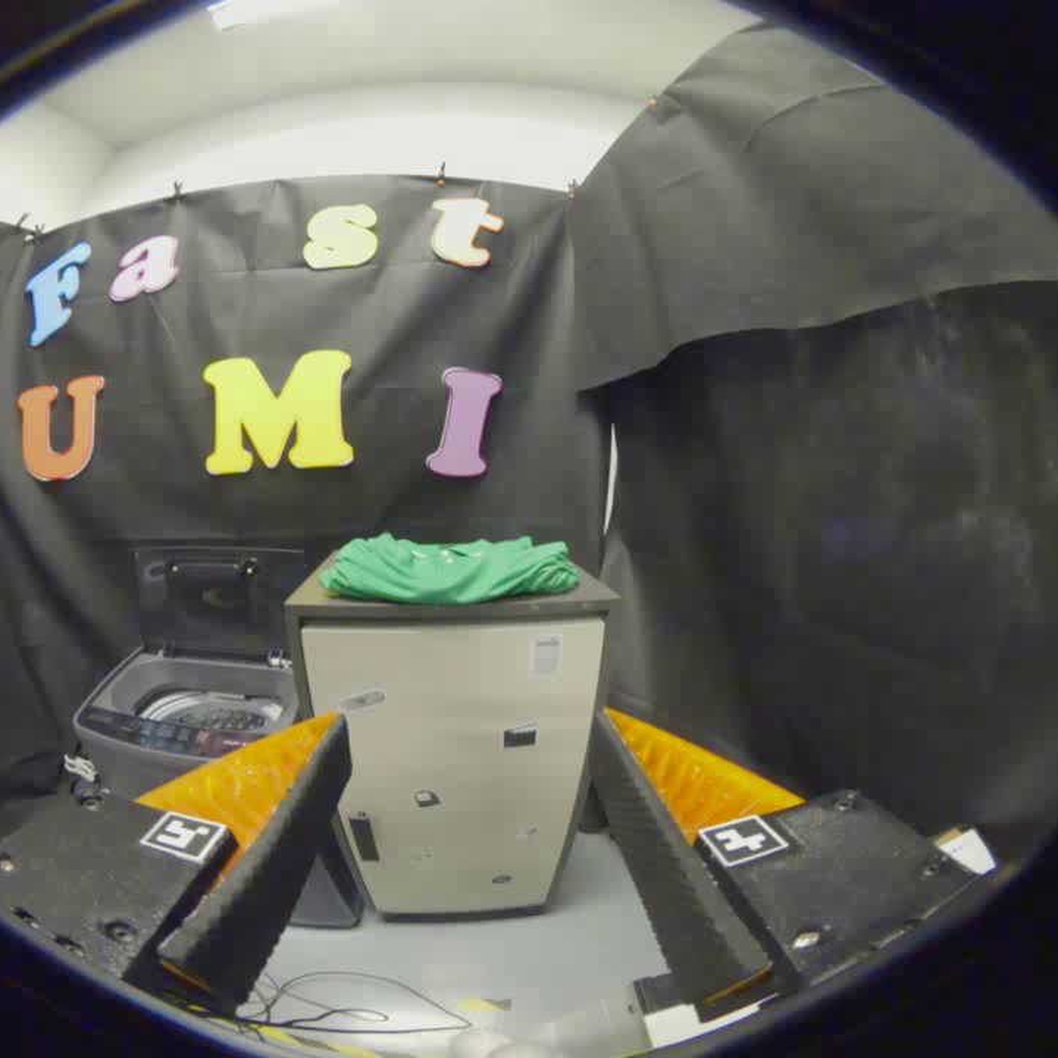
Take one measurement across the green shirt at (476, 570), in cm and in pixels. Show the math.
Physical span ≈ 29.3 cm
Edges: (328, 569), (576, 571)
Apparent span = √((576 − 328)² + (571 − 569)²) = 248 px
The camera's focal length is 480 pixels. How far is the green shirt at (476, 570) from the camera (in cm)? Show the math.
Distance = focal length × physical span / apparent span = 480 × 29.3 / 248 = 56.7 cm
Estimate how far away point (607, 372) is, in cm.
90.7
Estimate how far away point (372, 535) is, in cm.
110.1
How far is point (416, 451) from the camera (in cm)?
108.3
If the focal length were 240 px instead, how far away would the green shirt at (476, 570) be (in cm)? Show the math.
Distance = focal length × physical span / apparent span = 240 × 29.3 / 248 = 28.4 cm
